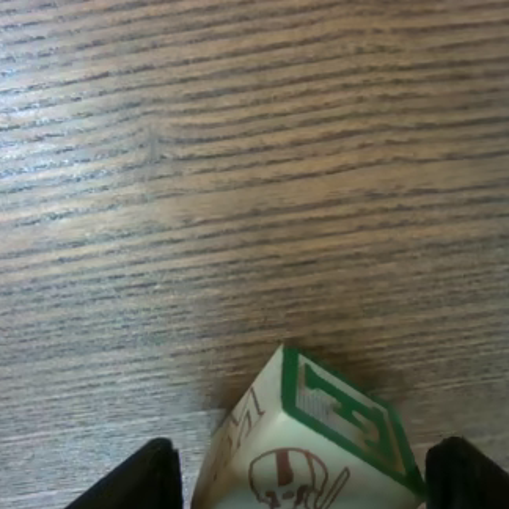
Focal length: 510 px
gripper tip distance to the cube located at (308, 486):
8 millimeters
